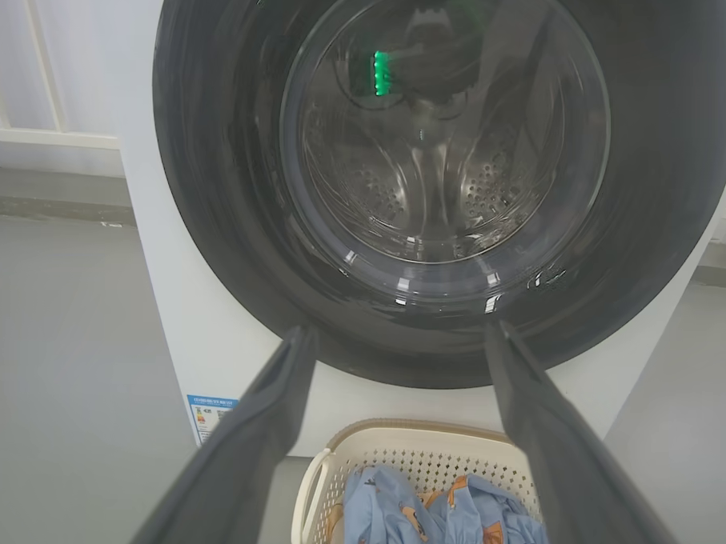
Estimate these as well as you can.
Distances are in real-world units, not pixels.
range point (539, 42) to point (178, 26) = 28.0 cm.
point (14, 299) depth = 95.3 cm.
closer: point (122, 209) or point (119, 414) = Point (119, 414).
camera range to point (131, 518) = 51.6 cm.
